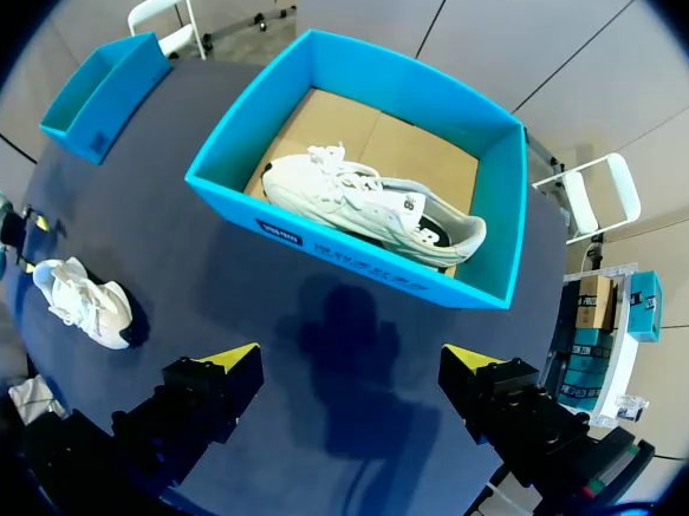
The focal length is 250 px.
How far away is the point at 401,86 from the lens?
32.6 cm

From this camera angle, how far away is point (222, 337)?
317 mm

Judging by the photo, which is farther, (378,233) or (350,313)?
(350,313)

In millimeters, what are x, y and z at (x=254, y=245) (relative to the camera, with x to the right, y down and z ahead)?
(-130, -19, 344)

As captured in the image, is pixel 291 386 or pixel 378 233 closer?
pixel 378 233

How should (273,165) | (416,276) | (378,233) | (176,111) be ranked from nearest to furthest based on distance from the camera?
(416,276) → (378,233) → (273,165) → (176,111)

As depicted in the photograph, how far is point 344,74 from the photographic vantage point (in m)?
0.34

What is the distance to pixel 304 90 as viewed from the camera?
0.37 meters

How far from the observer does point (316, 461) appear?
0.30m

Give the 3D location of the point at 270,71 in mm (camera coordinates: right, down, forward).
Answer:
(-96, -236, 240)

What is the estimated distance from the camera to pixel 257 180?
0.35 meters

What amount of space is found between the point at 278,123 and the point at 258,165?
7.9cm

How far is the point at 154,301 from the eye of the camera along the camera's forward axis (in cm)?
30.9

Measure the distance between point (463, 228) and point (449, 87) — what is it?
222mm

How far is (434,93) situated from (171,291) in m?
0.51

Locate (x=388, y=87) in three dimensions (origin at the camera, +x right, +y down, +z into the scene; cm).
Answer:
(7.0, -28.3, 33.9)

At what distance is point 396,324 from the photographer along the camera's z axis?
35.1 centimetres

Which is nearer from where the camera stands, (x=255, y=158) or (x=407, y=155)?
(x=255, y=158)

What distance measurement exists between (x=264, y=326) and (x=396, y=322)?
19.1cm

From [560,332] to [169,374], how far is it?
160.0 centimetres

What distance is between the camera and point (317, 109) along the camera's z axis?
1.255ft

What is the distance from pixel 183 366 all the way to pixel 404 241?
9.59 inches

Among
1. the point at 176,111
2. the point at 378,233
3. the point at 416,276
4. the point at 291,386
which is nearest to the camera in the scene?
the point at 416,276
